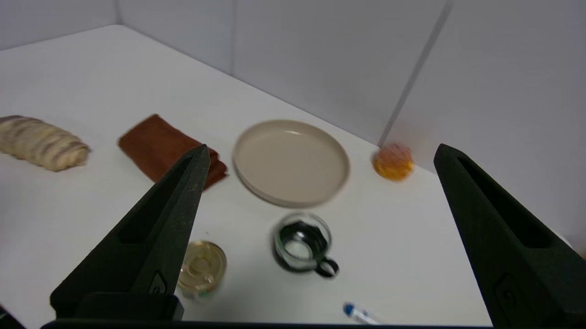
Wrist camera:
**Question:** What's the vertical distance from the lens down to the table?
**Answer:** The camera is at 38.4 centimeters.

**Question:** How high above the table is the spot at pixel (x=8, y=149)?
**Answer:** It's 2.4 centimeters up.

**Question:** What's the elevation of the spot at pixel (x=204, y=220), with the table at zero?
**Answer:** It's 0.0 centimeters up.

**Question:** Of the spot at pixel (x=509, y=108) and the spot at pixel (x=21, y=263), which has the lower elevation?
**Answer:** It's the spot at pixel (x=21, y=263).

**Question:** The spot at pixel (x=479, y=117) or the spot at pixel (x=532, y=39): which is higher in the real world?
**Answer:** It's the spot at pixel (x=532, y=39).

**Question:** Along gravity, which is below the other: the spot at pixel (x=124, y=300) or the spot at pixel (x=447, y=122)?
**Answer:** The spot at pixel (x=447, y=122) is lower.

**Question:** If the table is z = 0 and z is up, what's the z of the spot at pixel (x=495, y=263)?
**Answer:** It's 31.7 centimeters up.

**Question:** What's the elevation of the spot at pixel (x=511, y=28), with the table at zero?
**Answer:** Its height is 29.0 centimeters.

